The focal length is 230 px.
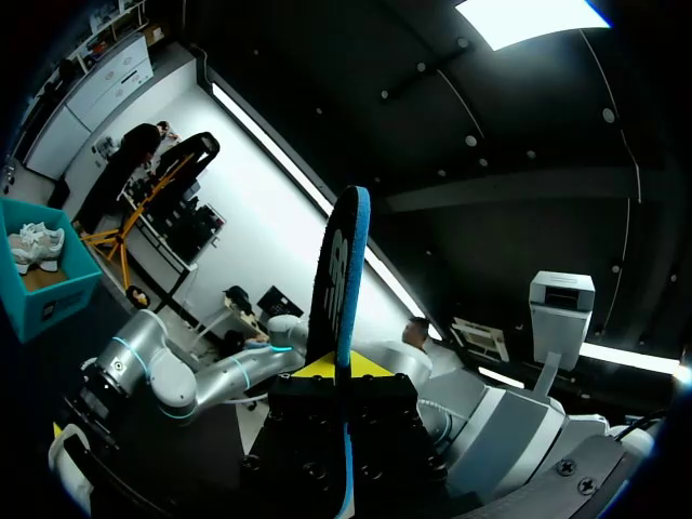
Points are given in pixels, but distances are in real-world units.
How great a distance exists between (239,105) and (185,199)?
1.401 m

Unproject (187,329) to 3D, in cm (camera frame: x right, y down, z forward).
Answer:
(-204.9, 83.6, 239.8)

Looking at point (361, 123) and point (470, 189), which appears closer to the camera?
point (470, 189)

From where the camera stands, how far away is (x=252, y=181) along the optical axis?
9.218 feet

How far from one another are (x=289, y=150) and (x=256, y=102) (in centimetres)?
90.9

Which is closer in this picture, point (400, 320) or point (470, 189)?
point (470, 189)

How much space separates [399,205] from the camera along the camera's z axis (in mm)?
2877

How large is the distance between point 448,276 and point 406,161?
7.131 ft

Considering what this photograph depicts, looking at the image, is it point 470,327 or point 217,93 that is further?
point 470,327

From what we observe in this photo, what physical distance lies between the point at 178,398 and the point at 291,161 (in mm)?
2906

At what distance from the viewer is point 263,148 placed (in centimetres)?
283.9

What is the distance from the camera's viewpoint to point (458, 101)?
1.447m

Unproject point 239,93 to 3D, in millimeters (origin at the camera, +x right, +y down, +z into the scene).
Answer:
(-1423, -2333, 2208)

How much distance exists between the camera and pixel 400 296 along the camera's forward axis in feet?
13.136

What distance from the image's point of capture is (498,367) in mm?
2901

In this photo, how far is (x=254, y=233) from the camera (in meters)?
2.882

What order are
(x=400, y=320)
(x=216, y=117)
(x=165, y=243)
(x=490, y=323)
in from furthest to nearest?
(x=400, y=320) → (x=490, y=323) → (x=216, y=117) → (x=165, y=243)

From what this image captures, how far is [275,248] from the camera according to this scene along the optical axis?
303.5 centimetres

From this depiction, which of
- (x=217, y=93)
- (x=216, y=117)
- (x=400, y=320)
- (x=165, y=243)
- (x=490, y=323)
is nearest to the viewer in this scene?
(x=165, y=243)

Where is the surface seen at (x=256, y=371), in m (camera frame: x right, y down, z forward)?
(-0.227, 0.275, 0.518)

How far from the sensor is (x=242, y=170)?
2.725 metres

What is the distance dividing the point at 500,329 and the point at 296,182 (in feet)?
11.823

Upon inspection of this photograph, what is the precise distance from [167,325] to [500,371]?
4920 millimetres
